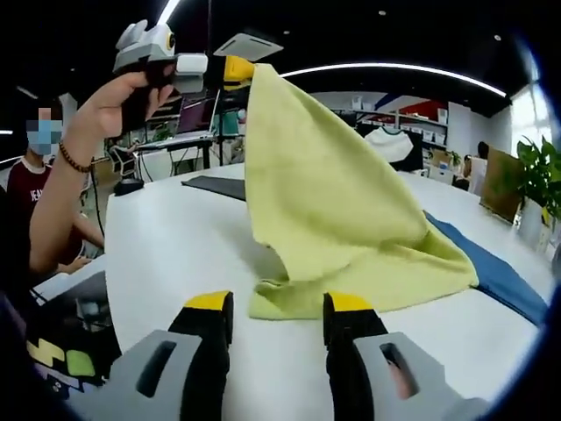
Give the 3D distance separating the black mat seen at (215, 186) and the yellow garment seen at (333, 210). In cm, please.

31.6 centimetres

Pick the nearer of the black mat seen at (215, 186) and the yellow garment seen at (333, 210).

The yellow garment

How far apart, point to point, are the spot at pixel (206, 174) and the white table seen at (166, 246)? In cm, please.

40.7 centimetres

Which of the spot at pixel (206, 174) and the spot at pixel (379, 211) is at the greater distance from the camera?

The spot at pixel (206, 174)

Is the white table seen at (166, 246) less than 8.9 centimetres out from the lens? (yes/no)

No

